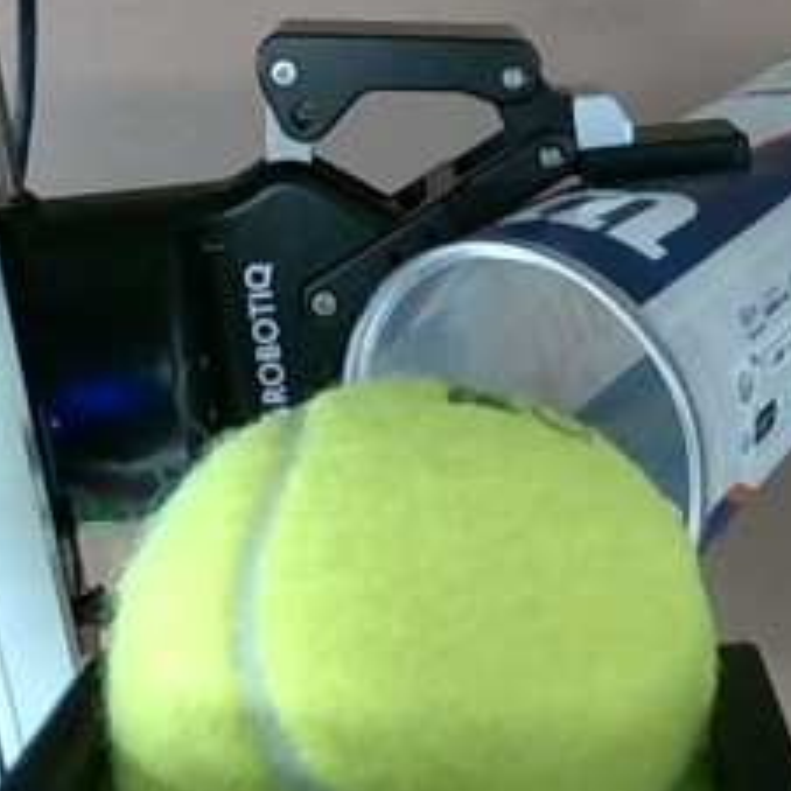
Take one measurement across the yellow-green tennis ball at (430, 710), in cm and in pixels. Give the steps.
Physical span: about 5.7 cm
Edges: (106, 710), (712, 710)
Apparent span = 712 - 106 = 606 px
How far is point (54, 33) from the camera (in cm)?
61.0
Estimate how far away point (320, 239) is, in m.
0.289
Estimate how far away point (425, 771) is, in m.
0.115
